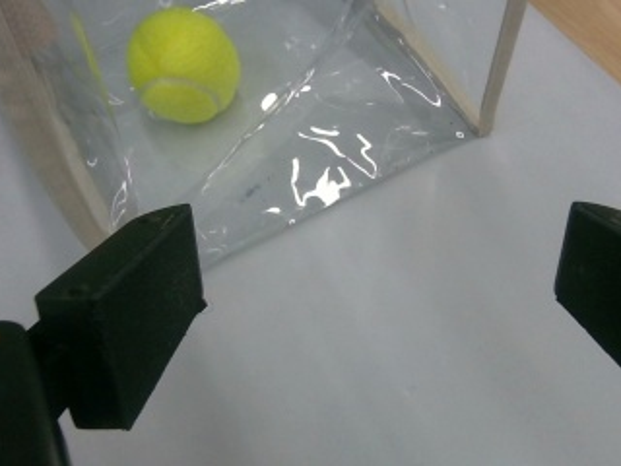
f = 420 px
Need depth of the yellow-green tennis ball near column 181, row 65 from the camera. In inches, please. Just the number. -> 10
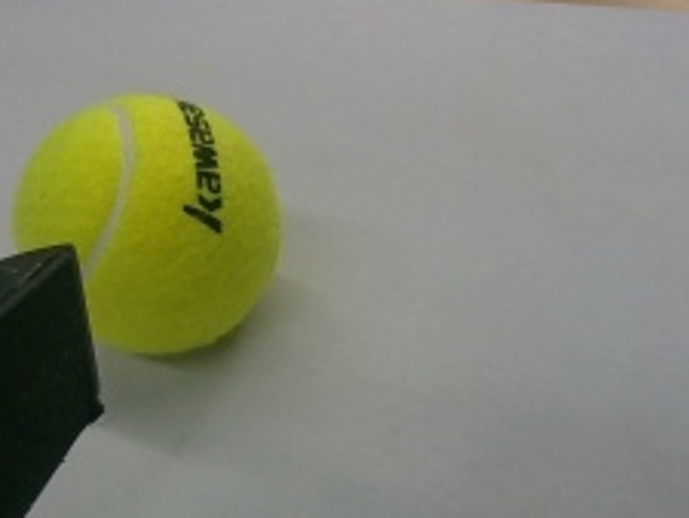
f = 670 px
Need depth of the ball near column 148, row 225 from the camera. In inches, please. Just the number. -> 6
